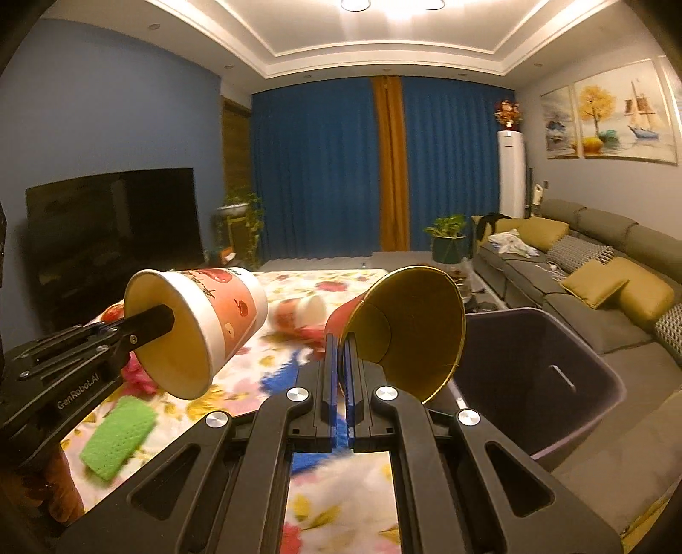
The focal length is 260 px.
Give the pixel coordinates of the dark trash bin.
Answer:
(596, 374)

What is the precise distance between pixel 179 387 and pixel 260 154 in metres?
3.571

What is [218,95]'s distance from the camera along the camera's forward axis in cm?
211.5

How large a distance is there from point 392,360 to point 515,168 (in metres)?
3.356

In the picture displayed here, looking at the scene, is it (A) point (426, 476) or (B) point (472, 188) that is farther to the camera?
(B) point (472, 188)

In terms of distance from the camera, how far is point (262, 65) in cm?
220.4

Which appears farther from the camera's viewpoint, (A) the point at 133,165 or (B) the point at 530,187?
(B) the point at 530,187

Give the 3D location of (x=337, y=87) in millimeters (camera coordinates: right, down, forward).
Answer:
(-24, -2446, 2705)

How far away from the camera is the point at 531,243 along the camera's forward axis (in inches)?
79.05

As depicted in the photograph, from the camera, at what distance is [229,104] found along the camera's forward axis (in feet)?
7.755

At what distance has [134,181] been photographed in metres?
1.170

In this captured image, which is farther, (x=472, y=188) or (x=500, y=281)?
(x=472, y=188)

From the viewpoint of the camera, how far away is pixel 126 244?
1.181 metres

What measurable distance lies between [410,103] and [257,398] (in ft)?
11.404

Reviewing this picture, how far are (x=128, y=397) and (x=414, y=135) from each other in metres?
3.429

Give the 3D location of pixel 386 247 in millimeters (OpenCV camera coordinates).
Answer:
(601, -409, 3314)

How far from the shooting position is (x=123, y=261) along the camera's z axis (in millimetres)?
1168

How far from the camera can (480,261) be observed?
93.59 inches
